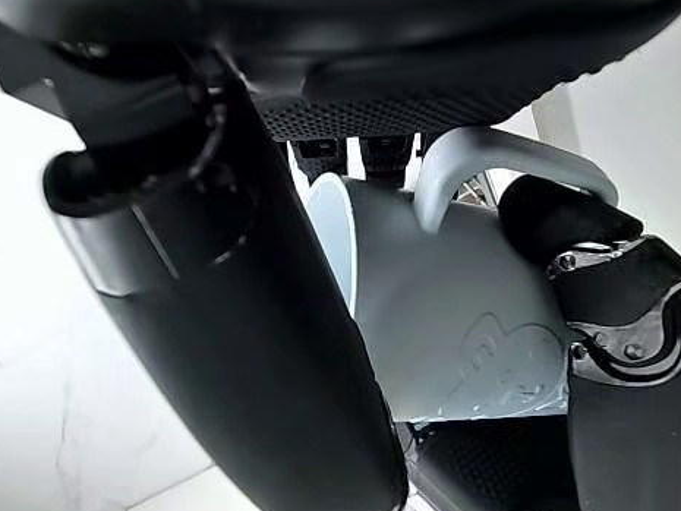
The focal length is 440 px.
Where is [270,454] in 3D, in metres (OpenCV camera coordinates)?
(-0.012, 0.034, 0.073)

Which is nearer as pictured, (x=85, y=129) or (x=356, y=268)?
(x=85, y=129)

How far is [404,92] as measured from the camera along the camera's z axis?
6.6 cm

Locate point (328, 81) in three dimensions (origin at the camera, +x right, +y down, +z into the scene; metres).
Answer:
(-0.002, -0.024, 0.062)

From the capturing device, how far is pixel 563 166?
0.414ft

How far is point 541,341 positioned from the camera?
0.130 m

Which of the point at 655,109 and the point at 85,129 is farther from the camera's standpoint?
the point at 655,109

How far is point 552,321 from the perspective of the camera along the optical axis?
0.131 meters

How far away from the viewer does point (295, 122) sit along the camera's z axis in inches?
3.14

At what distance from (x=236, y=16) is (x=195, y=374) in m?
0.048

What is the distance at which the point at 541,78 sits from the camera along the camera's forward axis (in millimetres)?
64

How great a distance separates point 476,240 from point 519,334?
0.099 ft

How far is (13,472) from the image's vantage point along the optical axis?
1273mm

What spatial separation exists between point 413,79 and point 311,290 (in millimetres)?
33

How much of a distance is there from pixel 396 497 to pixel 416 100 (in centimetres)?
7.6

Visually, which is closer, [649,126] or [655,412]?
[655,412]

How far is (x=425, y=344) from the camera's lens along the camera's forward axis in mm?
119

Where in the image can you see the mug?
(447, 319)
